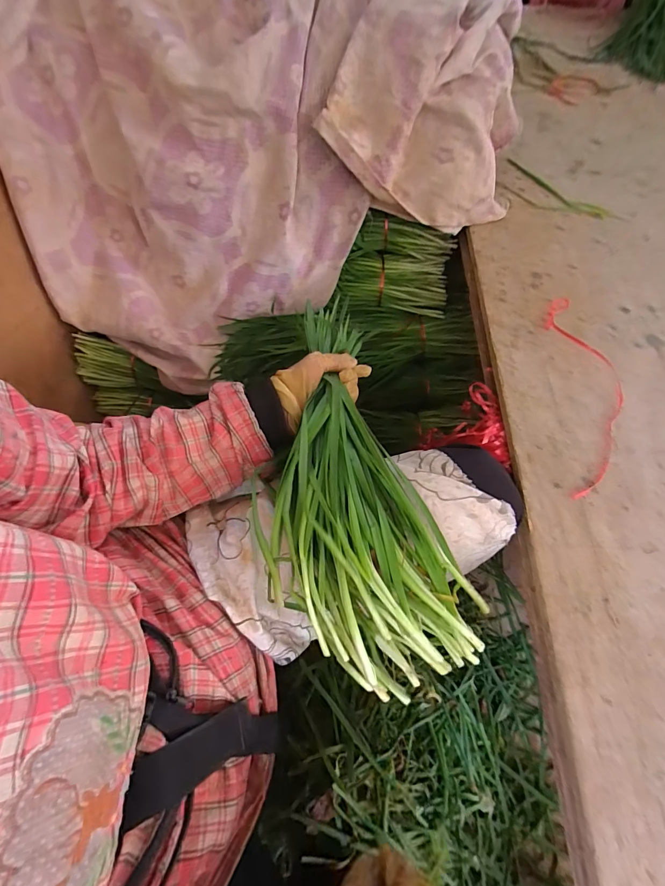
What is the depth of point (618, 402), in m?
0.411
